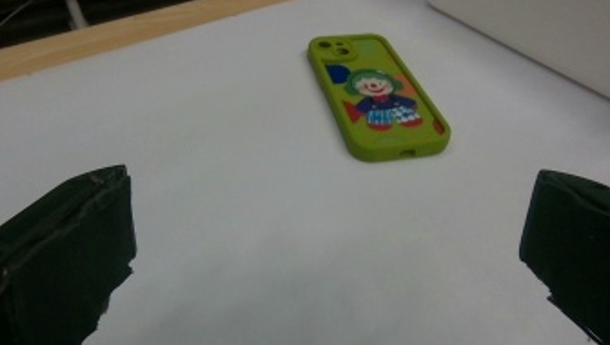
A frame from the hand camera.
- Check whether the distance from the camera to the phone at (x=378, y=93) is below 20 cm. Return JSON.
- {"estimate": false}
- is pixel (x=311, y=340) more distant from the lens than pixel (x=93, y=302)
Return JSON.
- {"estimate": true}
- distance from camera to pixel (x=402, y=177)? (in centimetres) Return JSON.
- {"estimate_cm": 26.9}
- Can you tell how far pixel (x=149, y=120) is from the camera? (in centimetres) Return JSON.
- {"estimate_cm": 29.2}
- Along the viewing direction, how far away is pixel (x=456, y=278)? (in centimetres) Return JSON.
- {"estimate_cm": 22.1}
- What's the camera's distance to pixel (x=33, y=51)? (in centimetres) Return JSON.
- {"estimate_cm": 38.0}
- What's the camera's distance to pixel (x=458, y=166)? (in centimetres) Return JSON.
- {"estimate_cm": 27.9}
